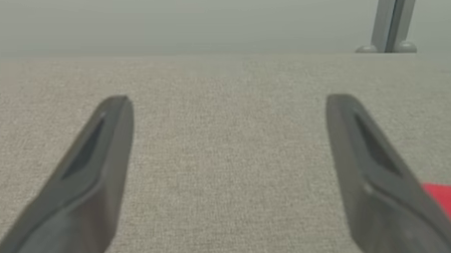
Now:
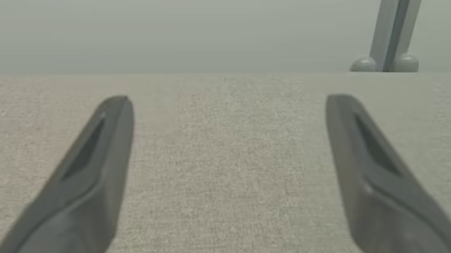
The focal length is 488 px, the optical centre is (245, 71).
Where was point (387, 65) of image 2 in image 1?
[388, 50]
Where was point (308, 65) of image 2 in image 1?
[315, 52]
